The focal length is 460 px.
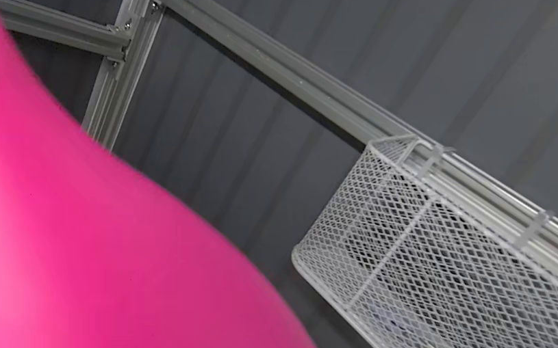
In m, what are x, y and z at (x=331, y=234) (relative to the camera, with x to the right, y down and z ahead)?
(0.036, 0.046, 0.385)

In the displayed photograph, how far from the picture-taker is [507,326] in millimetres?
349

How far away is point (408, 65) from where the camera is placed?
0.489 metres

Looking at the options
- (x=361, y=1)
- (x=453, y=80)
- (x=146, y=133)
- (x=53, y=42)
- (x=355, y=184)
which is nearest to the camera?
(x=355, y=184)

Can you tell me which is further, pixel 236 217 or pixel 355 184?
pixel 236 217

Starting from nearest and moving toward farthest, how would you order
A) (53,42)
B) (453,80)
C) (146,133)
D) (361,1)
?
(453,80) → (361,1) → (53,42) → (146,133)

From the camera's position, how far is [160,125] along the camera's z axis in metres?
0.671

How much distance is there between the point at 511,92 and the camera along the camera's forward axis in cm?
44.4

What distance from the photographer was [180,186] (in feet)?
2.114

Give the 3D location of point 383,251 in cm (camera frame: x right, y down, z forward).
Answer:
(6.9, 5.4, 35.8)

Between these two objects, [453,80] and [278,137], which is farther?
[278,137]

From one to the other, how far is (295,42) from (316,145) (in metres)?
0.113

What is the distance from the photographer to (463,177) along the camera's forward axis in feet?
1.446

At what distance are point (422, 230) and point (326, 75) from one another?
22.3cm

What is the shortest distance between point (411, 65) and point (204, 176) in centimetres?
27.1

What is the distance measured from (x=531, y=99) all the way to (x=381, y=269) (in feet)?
0.606

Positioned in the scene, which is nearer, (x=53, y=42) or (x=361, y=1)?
(x=361, y=1)

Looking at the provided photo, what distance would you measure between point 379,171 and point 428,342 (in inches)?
4.87

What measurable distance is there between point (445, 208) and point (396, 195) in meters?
0.031

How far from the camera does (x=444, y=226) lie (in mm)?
345

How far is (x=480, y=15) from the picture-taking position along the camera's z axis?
1.511 feet

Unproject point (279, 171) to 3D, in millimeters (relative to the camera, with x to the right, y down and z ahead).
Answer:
(-6, 0, 558)

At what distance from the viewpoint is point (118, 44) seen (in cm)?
65.9
